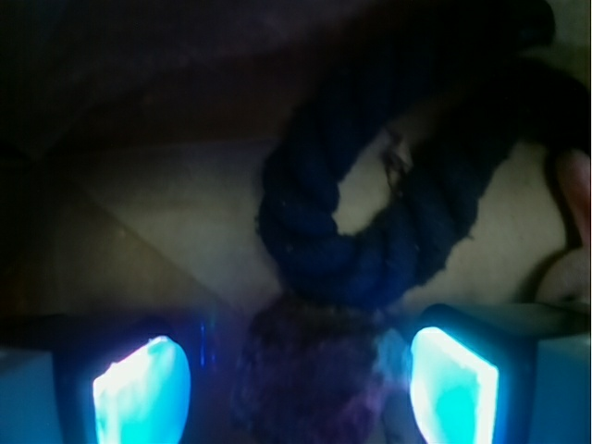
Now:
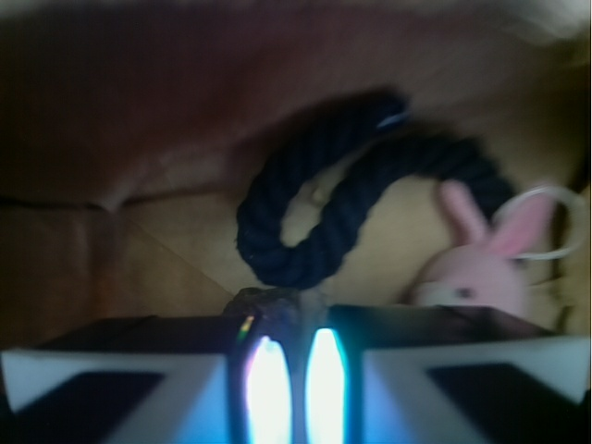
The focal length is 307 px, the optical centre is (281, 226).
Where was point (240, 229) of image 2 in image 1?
[265, 201]
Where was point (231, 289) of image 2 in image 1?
[243, 308]
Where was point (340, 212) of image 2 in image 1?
[448, 177]
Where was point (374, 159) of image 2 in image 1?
[496, 97]
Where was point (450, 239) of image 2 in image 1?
[565, 235]
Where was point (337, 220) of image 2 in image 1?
[441, 192]
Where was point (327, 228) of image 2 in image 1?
[424, 205]
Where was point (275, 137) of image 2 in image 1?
[335, 46]
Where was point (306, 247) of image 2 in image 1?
[384, 238]
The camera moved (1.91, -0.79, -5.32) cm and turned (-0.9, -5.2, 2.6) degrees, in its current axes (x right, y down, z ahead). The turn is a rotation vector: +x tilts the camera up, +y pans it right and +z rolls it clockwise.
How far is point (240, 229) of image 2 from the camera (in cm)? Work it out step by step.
In image 1: (265, 201)
Lens distortion: small
Without the rotation = (265, 201) rotated by (0.9, 5.2, -2.6) degrees = (292, 196)
Shift in x = 292 - 240 = 52 px
Pixels from centre = 292 - 281 = 11 px
Depth = (focal length · move right - pixels from centre · move ahead) / shift = (307 · 1.91 - 11 · (-5.32)) / 52 = (586.37 - (-58.52)) / 52 = 644.89 / 52 = 12.4 cm
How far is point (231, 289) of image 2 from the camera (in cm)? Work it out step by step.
In image 1: (243, 308)
Lens distortion: small
Without the rotation = (243, 308) rotated by (0.9, 5.2, -2.6) degrees = (275, 303)
Shift in x = 275 - 231 = 44 px
Pixels from centre = 275 - 281 = -6 px
Depth = (focal length · move right - pixels from centre · move ahead) / shift = (307 · 1.91 - (-6) · (-5.32)) / 44 = (586.37 - 31.92) / 44 = 554.45 / 44 = 12.6 cm
